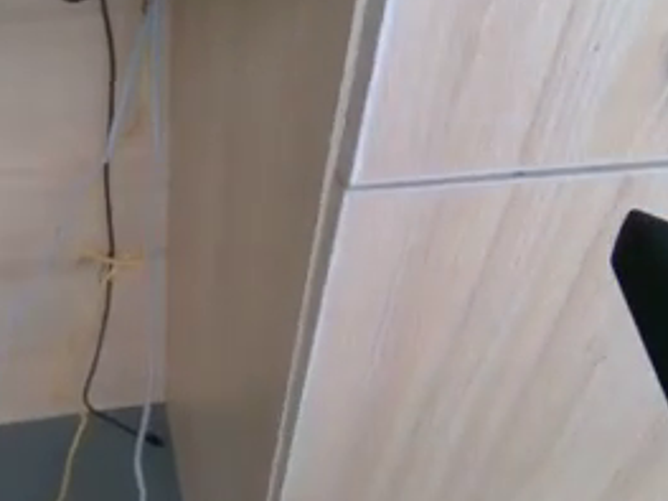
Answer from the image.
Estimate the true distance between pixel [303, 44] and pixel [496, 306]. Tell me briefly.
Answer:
Around 18.5 cm.
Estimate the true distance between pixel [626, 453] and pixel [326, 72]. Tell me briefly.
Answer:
Around 42.9 cm.
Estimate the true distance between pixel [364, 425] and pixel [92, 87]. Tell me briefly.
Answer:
Around 51.4 cm.
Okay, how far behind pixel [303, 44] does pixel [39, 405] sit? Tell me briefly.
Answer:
By about 75.1 cm.
